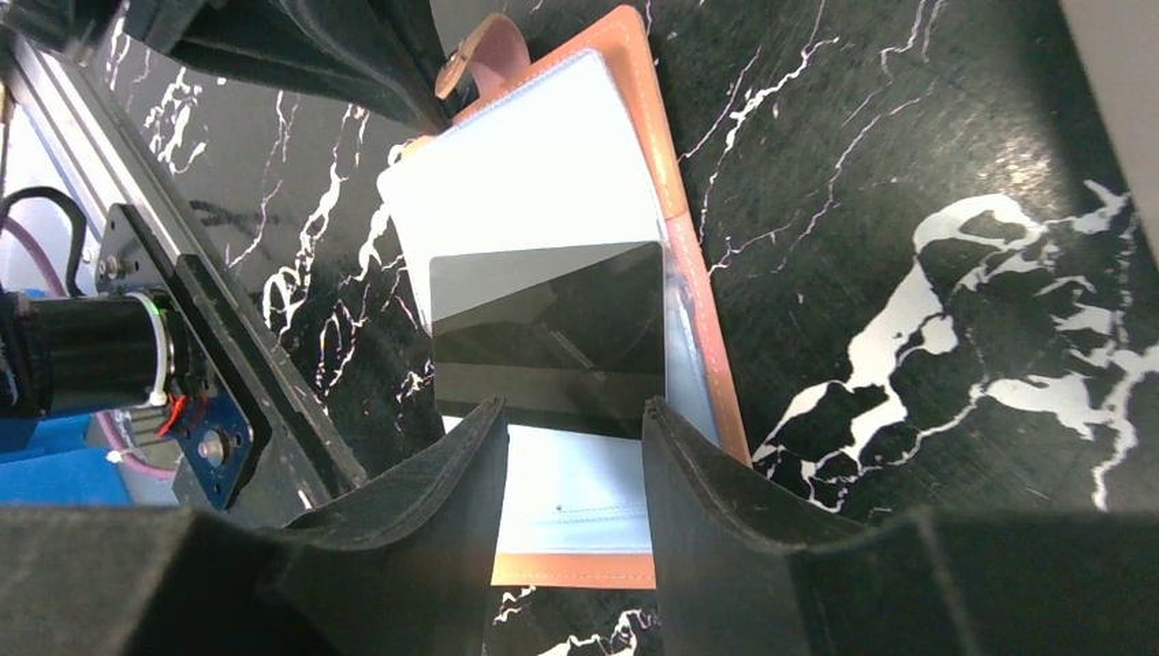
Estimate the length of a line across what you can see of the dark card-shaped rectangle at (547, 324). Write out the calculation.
True size ≈ 5.4 cm
Opposite edges: (546, 249), (549, 428)
Size in pixels = √((549 − 546)² + (428 − 249)²) = 179 px
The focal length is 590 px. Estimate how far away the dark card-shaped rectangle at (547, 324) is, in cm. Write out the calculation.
Depth = focal length × true size / size in pixels = 590 × 5.4 / 179 = 17.8 cm
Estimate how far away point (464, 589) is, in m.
0.091
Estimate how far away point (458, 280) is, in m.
0.196
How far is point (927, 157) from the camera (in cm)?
12.9
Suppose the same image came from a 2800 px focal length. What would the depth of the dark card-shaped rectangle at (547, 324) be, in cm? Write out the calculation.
Depth = focal length × true size / size in pixels = 2800 × 5.4 / 179 = 84.5 cm
